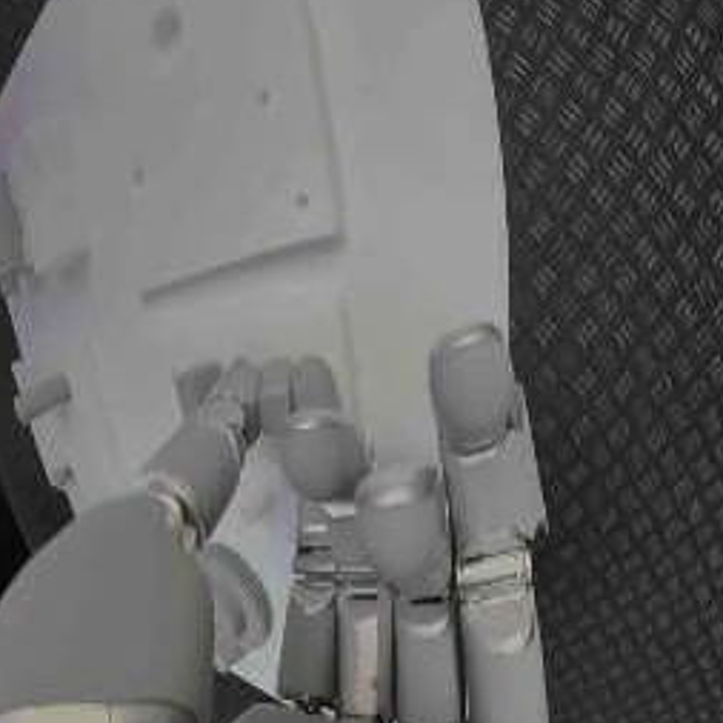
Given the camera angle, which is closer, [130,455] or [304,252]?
[304,252]

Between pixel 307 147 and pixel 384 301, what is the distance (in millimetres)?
47

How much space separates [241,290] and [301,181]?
0.046 metres

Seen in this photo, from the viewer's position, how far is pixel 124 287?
0.173m

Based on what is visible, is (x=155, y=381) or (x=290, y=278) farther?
(x=155, y=381)

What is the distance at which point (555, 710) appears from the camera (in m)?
0.134

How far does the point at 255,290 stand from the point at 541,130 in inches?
4.22

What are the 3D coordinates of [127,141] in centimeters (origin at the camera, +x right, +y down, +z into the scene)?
(-9.8, -8.7, 14.8)

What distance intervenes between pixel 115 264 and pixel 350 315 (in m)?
0.128

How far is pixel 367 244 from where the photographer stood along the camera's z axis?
5.00 inches

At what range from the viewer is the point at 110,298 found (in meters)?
0.180

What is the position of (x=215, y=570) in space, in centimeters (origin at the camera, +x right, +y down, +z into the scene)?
(-7.8, 9.0, 18.4)

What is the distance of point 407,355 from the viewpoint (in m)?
0.131

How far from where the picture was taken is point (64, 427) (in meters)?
0.224

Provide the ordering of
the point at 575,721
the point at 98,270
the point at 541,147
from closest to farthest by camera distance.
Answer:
1. the point at 541,147
2. the point at 575,721
3. the point at 98,270

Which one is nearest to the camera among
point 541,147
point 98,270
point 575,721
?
point 541,147

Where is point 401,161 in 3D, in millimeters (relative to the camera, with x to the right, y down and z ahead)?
(14, -49, 117)

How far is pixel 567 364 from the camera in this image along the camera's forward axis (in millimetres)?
115

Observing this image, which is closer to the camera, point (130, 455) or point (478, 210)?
point (478, 210)

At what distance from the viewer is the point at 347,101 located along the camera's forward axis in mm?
118

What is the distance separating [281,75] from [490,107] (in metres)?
0.063

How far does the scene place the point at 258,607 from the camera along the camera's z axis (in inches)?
7.23
